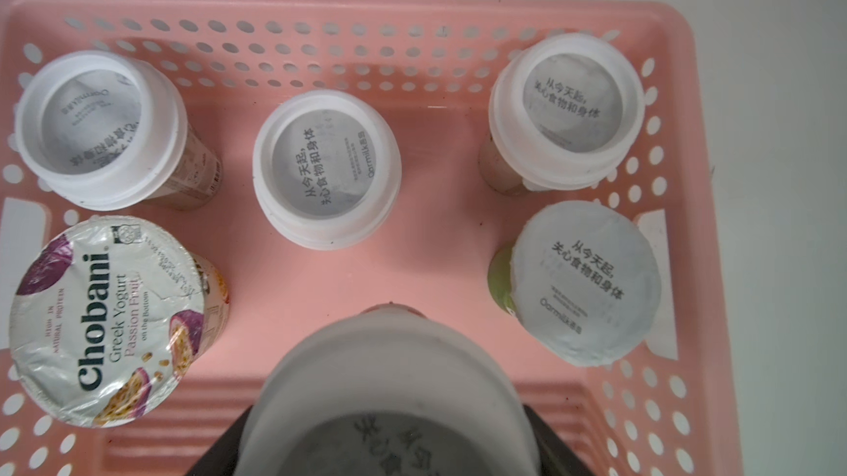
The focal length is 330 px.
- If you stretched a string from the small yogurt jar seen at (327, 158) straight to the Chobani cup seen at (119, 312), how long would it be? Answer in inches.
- 5.0 inches
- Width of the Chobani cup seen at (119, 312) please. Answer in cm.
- 9.0 centimeters
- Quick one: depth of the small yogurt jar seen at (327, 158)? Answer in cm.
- 16.0 centimeters
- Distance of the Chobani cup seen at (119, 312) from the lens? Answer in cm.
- 16.3 centimeters
